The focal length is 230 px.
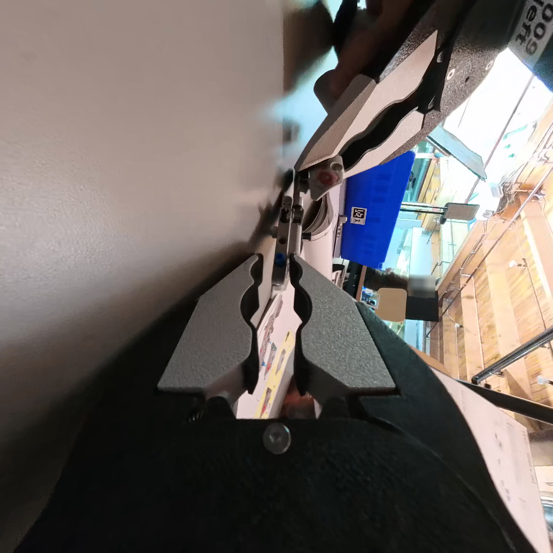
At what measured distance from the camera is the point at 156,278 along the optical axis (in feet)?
0.276

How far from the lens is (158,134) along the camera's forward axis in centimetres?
7.4

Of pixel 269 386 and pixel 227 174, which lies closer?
pixel 227 174

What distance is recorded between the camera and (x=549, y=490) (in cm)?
227.4

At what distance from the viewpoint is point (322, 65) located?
0.197 metres

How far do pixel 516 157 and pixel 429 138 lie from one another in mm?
5204

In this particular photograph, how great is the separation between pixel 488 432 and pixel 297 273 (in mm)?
649

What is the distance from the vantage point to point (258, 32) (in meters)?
0.110

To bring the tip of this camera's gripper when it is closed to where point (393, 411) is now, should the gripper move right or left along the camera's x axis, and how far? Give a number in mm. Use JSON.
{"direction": "right", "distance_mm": 29}

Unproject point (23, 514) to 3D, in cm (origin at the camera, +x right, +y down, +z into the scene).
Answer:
(-6.5, 6.1, 6.0)

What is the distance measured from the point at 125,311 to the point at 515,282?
20.029ft

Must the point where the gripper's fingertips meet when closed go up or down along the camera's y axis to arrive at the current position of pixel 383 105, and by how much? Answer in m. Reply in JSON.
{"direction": "up", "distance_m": 0.095}

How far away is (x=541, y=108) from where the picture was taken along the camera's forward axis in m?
3.992

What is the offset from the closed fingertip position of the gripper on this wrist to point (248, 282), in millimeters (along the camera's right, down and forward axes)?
(-12, 17, -49)

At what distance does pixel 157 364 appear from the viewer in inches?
2.72

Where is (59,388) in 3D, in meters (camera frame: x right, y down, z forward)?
(-0.058, 0.030, 0.062)

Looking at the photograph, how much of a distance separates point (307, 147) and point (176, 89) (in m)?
0.101

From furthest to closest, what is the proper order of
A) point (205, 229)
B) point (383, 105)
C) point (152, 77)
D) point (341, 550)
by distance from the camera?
point (383, 105) > point (205, 229) > point (152, 77) > point (341, 550)

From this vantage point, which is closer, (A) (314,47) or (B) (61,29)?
(B) (61,29)

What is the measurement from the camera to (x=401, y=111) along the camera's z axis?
0.166 m

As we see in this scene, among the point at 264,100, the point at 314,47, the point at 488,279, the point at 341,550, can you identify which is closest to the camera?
the point at 341,550

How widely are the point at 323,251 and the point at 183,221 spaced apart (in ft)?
0.609

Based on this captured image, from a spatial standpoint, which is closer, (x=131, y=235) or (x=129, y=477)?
(x=129, y=477)

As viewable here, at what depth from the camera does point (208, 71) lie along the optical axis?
0.087 metres

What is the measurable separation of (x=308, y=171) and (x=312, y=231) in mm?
72

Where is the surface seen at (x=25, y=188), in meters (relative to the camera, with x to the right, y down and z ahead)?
(-0.053, -0.019, 0.049)

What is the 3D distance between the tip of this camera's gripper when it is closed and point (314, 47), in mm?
161
